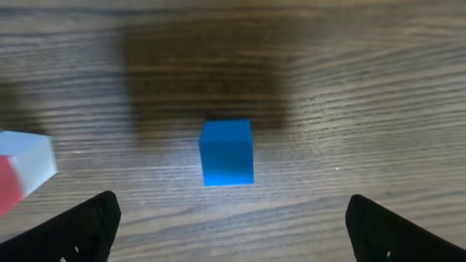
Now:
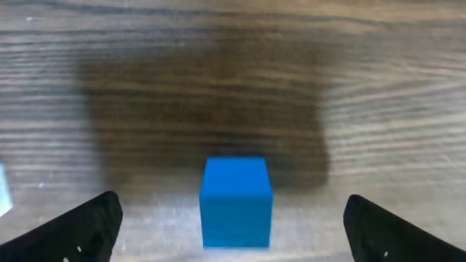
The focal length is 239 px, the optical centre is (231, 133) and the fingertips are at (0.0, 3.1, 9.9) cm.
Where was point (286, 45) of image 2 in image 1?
[257, 29]
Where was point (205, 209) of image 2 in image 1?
[204, 155]
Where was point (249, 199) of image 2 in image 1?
[235, 143]
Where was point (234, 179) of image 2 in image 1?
[225, 132]
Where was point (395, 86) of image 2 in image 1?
[342, 55]
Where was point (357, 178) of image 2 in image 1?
[322, 132]
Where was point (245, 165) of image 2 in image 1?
[233, 124]
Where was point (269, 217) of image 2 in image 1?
[251, 157]
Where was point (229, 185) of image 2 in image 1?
[221, 136]
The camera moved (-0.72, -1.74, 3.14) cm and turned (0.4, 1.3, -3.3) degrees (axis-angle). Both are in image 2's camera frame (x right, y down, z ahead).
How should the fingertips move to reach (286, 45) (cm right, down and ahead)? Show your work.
In image 1: (257, 29)
Lens distortion: small
With the camera's turn undone = (257, 29) rotated by (-0.4, -1.3, 3.3) degrees = (257, 33)
Disparity in x = 257 - 286 = -29 px
Pixels from centre = 257 - 231 = 26 px
Depth = (focal length * move right - pixels from centre * move ahead) / disparity = (239 * (-0.72) - 26 * 3.14) / (-29) = (-172.08 - 81.64) / (-29) = -253.72 / (-29) = 8.7 cm
Right of the camera = (x - centre x) * depth / focal length = (286 - 231) * 8.7 / 239 = 2.0 cm
Down from the camera = (y - centre y) * depth / focal length = (45 - 133) * 8.7 / 239 = -3.2 cm
From the fingertips = (right, down, depth) - fingertips = (2.0, -3.2, 8.7) - (0.0, 3.1, 9.9) = (2.0, -6.3, -1.2) cm
Between the fingers? no
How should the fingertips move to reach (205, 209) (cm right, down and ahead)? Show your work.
In image 1: (204, 155)
Lens distortion: small
With the camera's turn undone = (204, 155) rotated by (-0.4, -1.3, 3.3) degrees = (197, 155)
Disparity in y = 155 - 209 = -54 px
Pixels from centre = 155 - 133 = 22 px
Depth = (focal length * move down - pixels from centre * move ahead) / disparity = (239 * (-1.74) - 22 * 3.14) / (-54) = (-415.86 - 69.08) / (-54) = -484.94 / (-54) = 9.0 cm
Right of the camera = (x - centre x) * depth / focal length = (205 - 231) * 9.0 / 239 = -1.0 cm
Down from the camera = (y - centre y) * depth / focal length = (209 - 133) * 9.0 / 239 = 2.9 cm
From the fingertips = (right, down, depth) - fingertips = (-1.0, 2.9, 9.0) - (0.0, 3.1, 9.9) = (-1.0, -0.2, -0.9) cm
Between the fingers? yes
